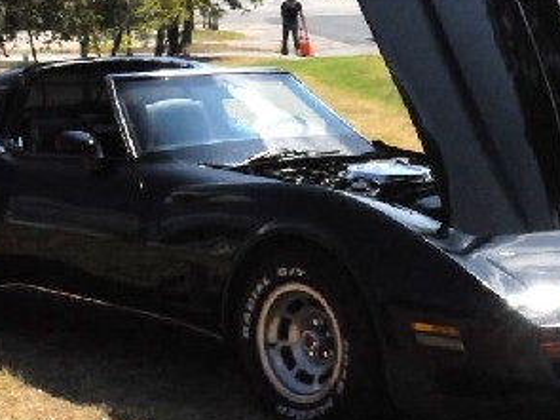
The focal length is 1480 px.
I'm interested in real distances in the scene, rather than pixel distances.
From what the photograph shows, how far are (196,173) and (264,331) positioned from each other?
33.3 inches

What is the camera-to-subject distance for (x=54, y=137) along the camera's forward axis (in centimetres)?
692

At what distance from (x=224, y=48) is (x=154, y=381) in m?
35.6

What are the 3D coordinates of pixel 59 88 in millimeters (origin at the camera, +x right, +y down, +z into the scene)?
(-1060, -585, 7098)

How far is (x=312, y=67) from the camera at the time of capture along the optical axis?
2849 cm

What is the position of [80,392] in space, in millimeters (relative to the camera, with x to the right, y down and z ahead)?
(-806, 737, 5972)

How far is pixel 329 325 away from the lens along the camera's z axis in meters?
5.26

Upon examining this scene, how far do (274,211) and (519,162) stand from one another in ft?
3.08

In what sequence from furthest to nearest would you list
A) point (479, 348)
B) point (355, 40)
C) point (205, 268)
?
point (355, 40)
point (205, 268)
point (479, 348)

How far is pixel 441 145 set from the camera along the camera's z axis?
213 inches

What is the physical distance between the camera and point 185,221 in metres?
5.84

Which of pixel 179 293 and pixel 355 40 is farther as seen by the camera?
pixel 355 40

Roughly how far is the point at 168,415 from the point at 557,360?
1.58 meters

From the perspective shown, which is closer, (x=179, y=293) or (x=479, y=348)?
(x=479, y=348)

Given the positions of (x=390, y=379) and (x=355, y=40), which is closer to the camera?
(x=390, y=379)

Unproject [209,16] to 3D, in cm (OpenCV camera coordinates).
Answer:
(-164, -452, 3443)

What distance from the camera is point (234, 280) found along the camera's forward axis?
558 cm

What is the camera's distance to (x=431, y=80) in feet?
18.0

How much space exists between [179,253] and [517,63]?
1509mm

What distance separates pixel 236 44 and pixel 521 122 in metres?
38.8

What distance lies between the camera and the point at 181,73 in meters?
6.82

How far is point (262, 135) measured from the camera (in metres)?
6.57

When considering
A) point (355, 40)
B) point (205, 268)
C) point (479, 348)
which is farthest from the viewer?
point (355, 40)
